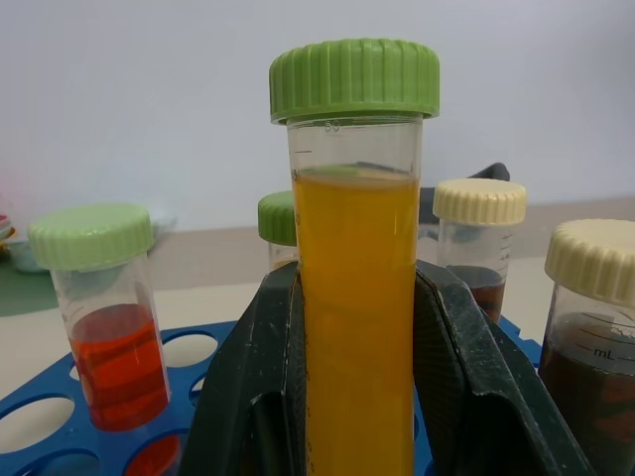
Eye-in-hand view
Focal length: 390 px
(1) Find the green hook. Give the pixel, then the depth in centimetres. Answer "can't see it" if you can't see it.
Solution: can't see it
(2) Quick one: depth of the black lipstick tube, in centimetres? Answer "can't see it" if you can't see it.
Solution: can't see it
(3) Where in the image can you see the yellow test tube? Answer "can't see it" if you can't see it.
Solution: (358,327)
